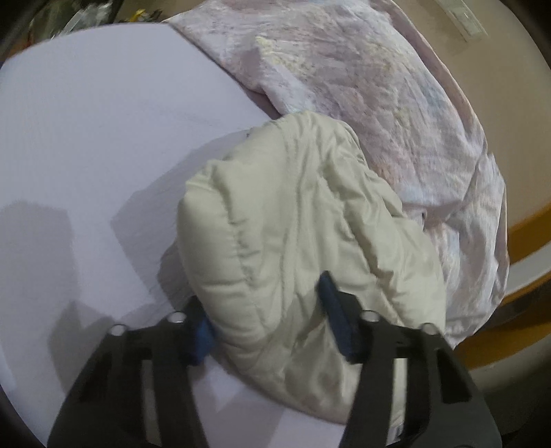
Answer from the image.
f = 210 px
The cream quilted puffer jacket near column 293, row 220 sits 11.7 centimetres from the camera.
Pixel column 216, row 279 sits 7.7 centimetres from the camera.
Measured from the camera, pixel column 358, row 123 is 24.4 centimetres away.
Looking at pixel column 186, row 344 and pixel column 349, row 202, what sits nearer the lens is pixel column 186, row 344.
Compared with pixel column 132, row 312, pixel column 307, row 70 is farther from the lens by 13.7 centimetres.
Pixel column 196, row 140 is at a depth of 15.2 centimetres.
